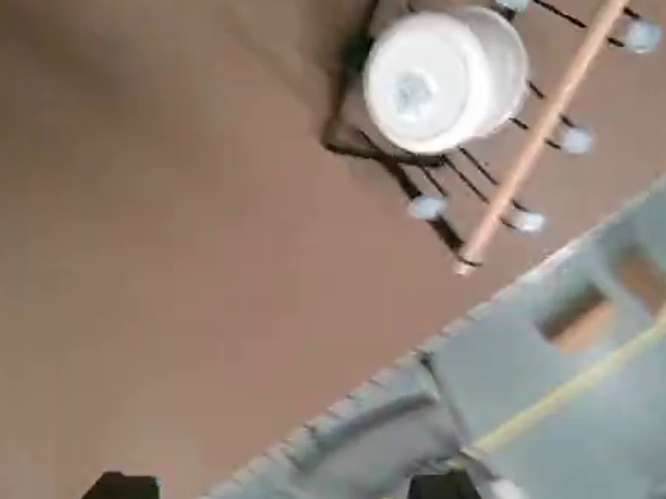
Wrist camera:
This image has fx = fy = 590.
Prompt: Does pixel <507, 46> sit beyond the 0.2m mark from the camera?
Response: Yes.

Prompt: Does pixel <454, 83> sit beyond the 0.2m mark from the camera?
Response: Yes.

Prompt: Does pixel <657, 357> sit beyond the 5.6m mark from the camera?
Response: No.

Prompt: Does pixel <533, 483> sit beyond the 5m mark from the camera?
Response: No.

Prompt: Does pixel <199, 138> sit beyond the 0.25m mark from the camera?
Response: Yes.

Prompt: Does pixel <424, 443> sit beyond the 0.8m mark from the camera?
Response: Yes.

